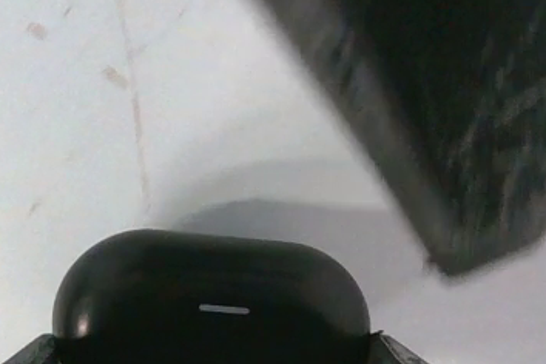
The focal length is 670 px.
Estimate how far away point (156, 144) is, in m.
0.153
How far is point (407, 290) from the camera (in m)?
0.167
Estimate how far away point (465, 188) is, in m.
0.067
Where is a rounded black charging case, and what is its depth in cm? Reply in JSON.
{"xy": [212, 326], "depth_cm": 13.0}
